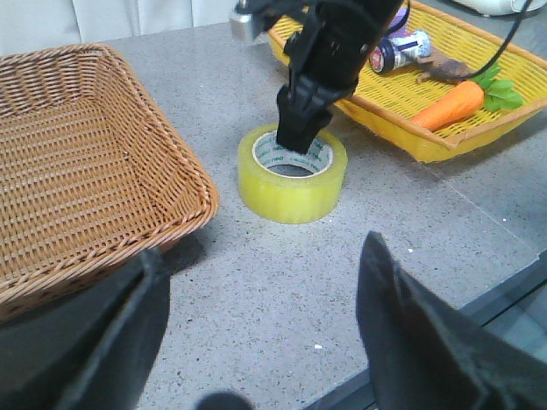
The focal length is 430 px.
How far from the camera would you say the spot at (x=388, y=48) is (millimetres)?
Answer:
approx. 617 millimetres
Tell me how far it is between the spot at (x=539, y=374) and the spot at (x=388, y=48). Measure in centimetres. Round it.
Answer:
approx. 62 centimetres
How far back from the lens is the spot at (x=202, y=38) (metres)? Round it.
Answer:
approx. 0.72 metres
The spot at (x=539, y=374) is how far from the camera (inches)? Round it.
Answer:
approx. 3 inches
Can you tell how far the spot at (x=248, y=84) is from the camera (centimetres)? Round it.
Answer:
approx. 62 centimetres
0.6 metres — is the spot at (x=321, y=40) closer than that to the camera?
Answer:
yes
